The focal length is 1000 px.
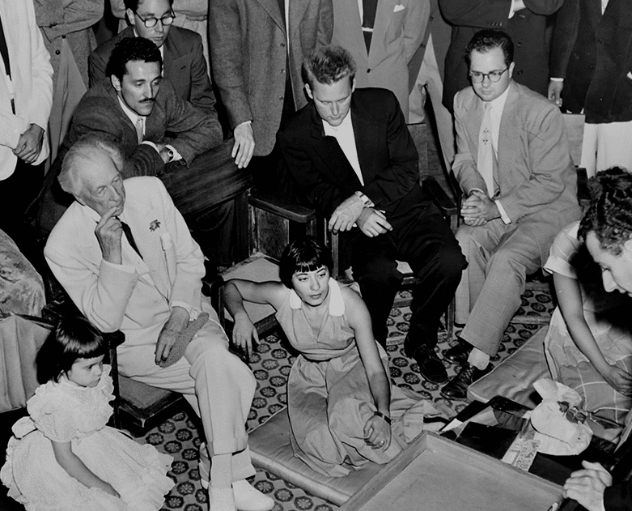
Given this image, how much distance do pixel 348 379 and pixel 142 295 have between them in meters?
0.92

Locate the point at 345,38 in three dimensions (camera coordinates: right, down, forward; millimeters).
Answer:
(150, -1174, 5535)

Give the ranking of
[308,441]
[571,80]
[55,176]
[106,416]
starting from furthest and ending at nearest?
[571,80]
[55,176]
[308,441]
[106,416]

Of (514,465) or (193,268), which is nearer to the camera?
(514,465)

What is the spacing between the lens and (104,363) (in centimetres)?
344

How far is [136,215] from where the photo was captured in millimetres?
4101

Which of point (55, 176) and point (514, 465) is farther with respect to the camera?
point (55, 176)

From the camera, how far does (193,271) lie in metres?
4.23

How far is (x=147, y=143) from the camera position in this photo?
15.2 ft

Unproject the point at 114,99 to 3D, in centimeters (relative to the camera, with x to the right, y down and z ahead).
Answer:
(-93, -72, 457)

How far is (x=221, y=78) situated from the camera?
17.4 feet

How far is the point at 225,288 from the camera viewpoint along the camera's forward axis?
13.8 feet

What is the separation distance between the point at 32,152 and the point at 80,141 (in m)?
1.10

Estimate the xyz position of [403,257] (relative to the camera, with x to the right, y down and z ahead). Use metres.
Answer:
(0.42, 0.01, 4.92)

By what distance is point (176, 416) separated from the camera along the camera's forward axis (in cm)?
453

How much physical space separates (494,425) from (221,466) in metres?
1.03

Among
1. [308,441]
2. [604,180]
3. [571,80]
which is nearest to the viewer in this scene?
[604,180]

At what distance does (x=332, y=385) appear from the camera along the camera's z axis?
4.16 m

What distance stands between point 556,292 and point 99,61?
2.35 m

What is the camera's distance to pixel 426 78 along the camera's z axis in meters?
6.12

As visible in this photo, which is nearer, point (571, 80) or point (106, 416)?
point (106, 416)

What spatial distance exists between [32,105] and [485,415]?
280cm

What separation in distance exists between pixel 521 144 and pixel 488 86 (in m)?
0.34
